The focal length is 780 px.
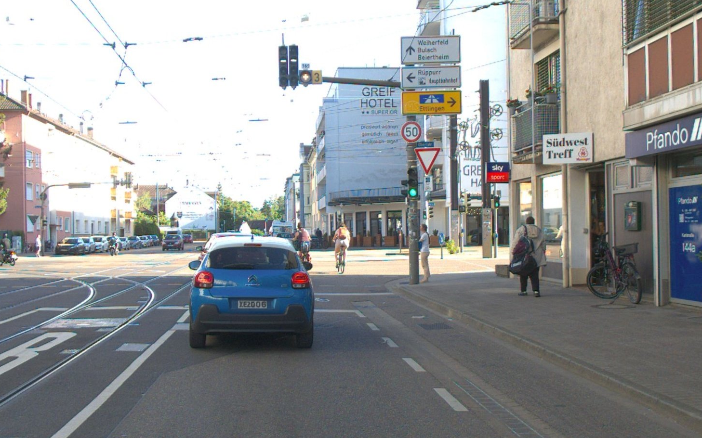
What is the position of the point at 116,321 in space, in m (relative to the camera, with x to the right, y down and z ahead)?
(-4.08, 1.70, 13.37)

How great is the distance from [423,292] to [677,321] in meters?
7.54

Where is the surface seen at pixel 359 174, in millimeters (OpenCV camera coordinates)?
(739, -3946, 72974)

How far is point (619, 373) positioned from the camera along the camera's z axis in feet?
25.8

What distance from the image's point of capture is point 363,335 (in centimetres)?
1207

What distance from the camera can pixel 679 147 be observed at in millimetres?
12180

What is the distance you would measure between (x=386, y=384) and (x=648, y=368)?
8.66 feet

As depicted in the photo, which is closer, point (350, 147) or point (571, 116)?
point (571, 116)

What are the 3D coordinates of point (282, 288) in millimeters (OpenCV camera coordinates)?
(-888, 855, 10012)

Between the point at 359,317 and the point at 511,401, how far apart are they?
24.3ft

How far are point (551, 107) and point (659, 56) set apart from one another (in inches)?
214

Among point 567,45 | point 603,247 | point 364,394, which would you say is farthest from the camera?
point 567,45

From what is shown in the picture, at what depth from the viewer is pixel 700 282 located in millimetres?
12721

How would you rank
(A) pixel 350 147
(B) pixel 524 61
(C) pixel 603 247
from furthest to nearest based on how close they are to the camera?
(A) pixel 350 147, (B) pixel 524 61, (C) pixel 603 247

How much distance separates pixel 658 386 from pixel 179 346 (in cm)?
609

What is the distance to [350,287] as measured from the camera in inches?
879

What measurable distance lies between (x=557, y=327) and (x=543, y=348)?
1612 mm

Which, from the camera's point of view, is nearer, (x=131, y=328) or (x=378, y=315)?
(x=131, y=328)

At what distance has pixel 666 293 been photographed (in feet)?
44.5

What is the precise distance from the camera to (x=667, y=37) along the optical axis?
12267 millimetres

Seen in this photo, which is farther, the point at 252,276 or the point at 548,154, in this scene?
the point at 548,154

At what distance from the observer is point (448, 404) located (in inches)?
285

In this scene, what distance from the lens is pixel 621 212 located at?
15.6 meters
